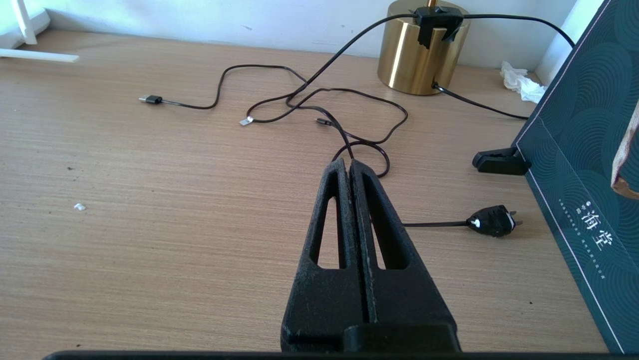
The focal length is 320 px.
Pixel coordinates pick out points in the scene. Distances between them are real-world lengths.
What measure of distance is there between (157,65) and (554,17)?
652 mm

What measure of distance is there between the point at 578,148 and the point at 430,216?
0.158 metres

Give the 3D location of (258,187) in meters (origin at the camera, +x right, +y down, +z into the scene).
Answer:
(-0.069, 0.007, 0.360)

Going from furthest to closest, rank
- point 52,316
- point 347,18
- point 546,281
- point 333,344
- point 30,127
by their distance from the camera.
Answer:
point 347,18
point 30,127
point 546,281
point 52,316
point 333,344

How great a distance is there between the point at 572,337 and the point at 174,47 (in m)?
0.665

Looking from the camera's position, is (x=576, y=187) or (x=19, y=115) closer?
(x=576, y=187)

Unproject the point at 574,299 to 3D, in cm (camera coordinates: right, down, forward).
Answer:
(23.6, 11.0, 29.5)

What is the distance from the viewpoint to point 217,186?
35.8 cm

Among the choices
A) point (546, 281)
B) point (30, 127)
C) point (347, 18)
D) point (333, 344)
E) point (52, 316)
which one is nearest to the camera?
point (333, 344)

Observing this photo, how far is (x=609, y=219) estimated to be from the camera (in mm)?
275

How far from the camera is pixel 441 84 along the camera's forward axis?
49.7 centimetres

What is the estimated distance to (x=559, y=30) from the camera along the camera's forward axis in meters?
0.431

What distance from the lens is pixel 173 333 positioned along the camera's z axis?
254 mm

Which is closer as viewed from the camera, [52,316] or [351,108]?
[52,316]

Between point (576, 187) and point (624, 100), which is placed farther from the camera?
point (576, 187)

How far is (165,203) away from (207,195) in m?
0.043

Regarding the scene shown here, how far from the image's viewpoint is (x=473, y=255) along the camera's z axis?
322 mm

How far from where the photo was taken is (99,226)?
0.315 meters

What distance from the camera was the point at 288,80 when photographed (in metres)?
0.514

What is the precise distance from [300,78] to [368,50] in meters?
0.149

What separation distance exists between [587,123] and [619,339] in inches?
7.55

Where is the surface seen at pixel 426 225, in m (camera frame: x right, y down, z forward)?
(0.112, 0.047, 0.340)

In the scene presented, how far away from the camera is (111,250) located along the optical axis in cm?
29.9
